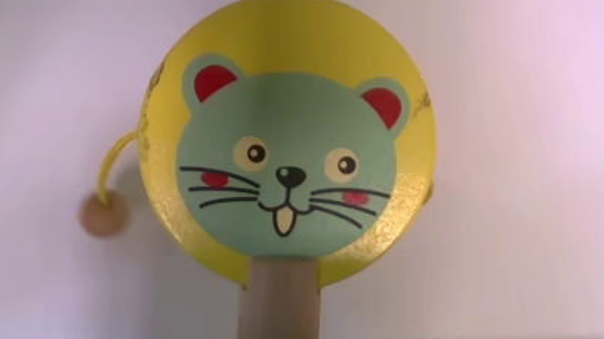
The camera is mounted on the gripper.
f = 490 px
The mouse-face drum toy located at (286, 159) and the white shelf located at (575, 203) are 11.4 centimetres apart.
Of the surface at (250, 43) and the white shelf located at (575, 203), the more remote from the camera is the white shelf located at (575, 203).
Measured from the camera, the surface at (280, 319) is 8.5 centimetres away.
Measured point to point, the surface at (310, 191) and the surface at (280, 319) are 2.3 centimetres apart.
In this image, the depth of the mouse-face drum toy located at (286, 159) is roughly 8.7 centimetres.
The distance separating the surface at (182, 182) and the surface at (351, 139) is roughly 3.2 centimetres.
